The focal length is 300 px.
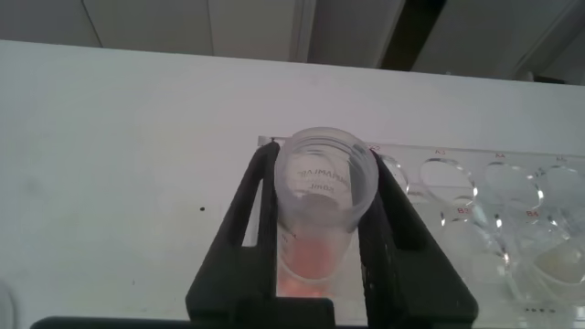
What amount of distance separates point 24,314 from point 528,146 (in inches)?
15.11

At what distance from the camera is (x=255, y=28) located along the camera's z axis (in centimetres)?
85.0

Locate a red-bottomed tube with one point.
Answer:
(322, 197)

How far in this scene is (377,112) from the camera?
0.889 ft

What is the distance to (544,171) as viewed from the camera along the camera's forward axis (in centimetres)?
24.4

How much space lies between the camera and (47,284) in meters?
0.160

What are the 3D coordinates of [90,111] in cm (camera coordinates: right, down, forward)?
(-15.9, -4.4, 23.4)

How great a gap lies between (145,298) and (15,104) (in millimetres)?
195

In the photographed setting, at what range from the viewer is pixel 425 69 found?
134.2cm

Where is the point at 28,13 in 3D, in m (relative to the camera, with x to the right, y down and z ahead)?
(-0.824, -0.488, 0.929)

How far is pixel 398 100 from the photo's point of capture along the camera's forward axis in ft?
0.934

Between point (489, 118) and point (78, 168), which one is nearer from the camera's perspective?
point (78, 168)

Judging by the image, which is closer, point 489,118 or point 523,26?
point 489,118

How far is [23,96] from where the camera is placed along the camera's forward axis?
0.773ft

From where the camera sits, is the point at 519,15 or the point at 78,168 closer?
the point at 78,168

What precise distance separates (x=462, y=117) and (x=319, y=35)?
811mm

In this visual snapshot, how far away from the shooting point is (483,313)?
174 millimetres

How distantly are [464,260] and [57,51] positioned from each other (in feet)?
1.229
